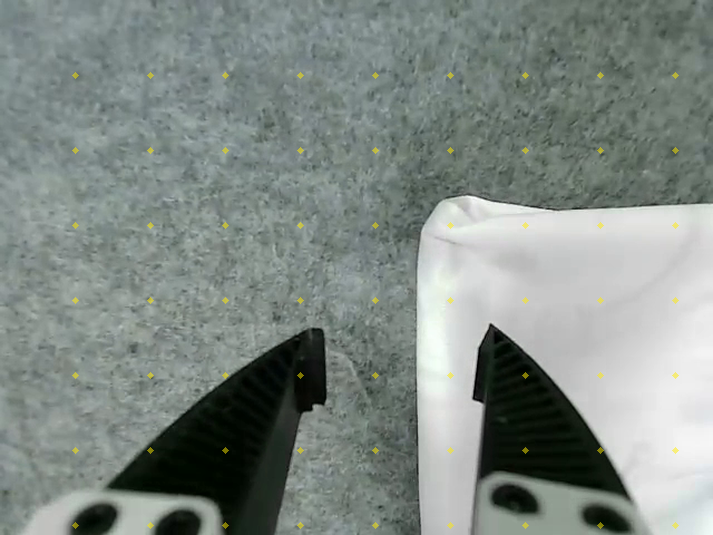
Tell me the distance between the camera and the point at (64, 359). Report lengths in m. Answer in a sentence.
The range from the camera to the point at (64, 359) is 0.17 m.
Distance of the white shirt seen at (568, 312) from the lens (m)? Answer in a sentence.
In camera coordinates, the white shirt seen at (568, 312) has a depth of 0.16 m.
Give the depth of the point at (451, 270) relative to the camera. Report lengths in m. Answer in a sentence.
In this image, the depth of the point at (451, 270) is roughly 0.16 m.
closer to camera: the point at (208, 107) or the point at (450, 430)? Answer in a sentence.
Of the point at (208, 107) and the point at (450, 430), nearest the camera position is the point at (208, 107).
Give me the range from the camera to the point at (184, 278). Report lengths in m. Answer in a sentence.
Measured from the camera, the point at (184, 278) is 0.16 m away.
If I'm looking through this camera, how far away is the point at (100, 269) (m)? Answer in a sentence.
From the lens, the point at (100, 269) is about 0.16 m away.
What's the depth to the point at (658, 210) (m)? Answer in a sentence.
The camera is separated from the point at (658, 210) by 0.15 m.
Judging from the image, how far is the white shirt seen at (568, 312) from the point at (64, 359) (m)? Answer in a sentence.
Measured point to point, the white shirt seen at (568, 312) and the point at (64, 359) are 0.17 m apart.
